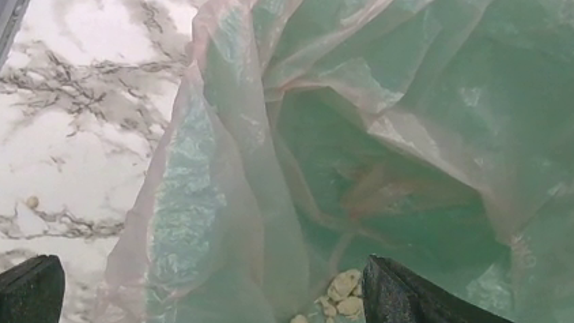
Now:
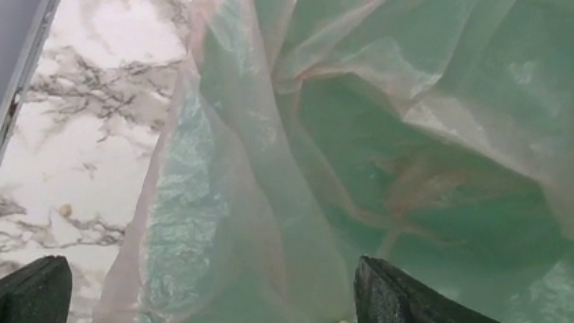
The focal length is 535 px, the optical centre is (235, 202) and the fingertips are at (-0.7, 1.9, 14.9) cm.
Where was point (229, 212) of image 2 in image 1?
[226, 202]
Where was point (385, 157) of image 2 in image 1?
[346, 164]
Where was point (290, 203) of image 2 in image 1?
[271, 200]
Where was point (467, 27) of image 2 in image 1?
[427, 55]
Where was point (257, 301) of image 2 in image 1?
[241, 284]
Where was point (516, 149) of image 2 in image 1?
[462, 162]
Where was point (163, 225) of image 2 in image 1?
[169, 211]
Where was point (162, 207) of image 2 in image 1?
[168, 195]
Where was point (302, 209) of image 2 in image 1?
[280, 205]
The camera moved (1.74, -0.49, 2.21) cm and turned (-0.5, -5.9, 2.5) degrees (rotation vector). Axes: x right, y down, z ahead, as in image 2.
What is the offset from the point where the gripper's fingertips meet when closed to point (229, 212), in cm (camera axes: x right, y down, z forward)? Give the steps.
In image 1: (226, 202)
Lens distortion: small
Corrected for the turn = (226, 202) rotated by (0.5, 5.9, -2.5) degrees = (281, 197)
Shift in x = 281 - 229 = 52 px
Pixels from centre = 281 - 235 = 46 px
Depth = (focal length * move right - pixels from centre * move ahead) / shift = (535 * 1.74 - 46 * 2.21) / 52 = (930.9 - 101.66) / 52 = 829.24 / 52 = 15.9 cm
Right of the camera = (x - centre x) * depth / focal length = (229 - 235) * 15.9 / 535 = -0.2 cm
Down from the camera = (y - centre y) * depth / focal length = (212 - 202) * 15.9 / 535 = 0.3 cm
From the fingertips = (right, down, depth) - fingertips = (-0.2, 0.3, 15.9) - (-0.7, 1.9, 14.9) = (0.5, -1.6, 1.0) cm
Between the fingers? no
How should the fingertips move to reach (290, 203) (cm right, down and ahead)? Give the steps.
In image 1: (271, 200)
Lens distortion: small
Corrected for the turn = (271, 200) rotated by (0.5, 5.9, -2.5) degrees = (327, 192)
Shift in x = 327 - 290 = 37 px
Pixels from centre = 327 - 235 = 92 px
Depth = (focal length * move right - pixels from centre * move ahead) / shift = (535 * 1.74 - 92 * 2.21) / 37 = (930.9 - 203.32) / 37 = 727.58 / 37 = 19.7 cm
Right of the camera = (x - centre x) * depth / focal length = (290 - 235) * 19.7 / 535 = 2.0 cm
Down from the camera = (y - centre y) * depth / focal length = (203 - 202) * 19.7 / 535 = 0.0 cm
From the fingertips = (right, down, depth) - fingertips = (2.0, 0.0, 19.7) - (-0.7, 1.9, 14.9) = (2.7, -1.9, 4.8) cm
Between the fingers? no
